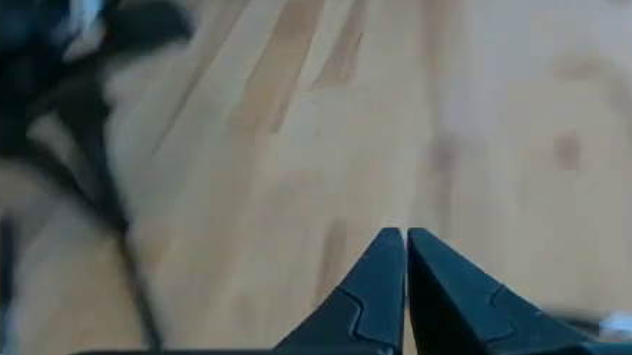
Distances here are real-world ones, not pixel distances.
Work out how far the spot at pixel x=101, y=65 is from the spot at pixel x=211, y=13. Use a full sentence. As the crow flies, the spot at pixel x=101, y=65 to the spot at pixel x=211, y=13 is 27.6 centimetres.
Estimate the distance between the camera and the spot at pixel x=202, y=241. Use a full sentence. From the viewpoint of this photo, the spot at pixel x=202, y=241 is 25.5 centimetres away.
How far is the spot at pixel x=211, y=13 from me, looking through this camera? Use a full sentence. The spot at pixel x=211, y=13 is at a depth of 49.3 centimetres.
